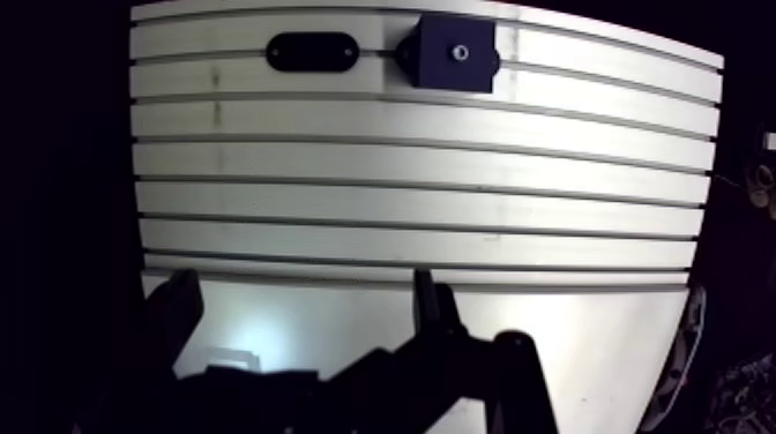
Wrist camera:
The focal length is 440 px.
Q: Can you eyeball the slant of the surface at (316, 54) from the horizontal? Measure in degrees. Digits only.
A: 3
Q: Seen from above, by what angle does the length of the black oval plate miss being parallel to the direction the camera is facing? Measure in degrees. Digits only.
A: 83
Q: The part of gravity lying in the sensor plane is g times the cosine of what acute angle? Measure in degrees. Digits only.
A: 75
